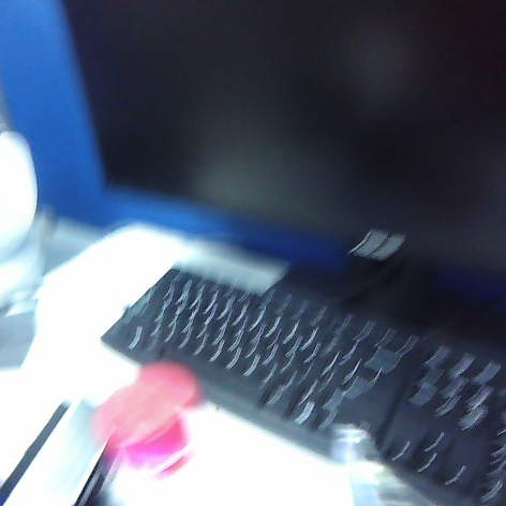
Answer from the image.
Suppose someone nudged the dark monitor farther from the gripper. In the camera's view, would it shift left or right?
Right.

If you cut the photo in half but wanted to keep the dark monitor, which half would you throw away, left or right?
Left.

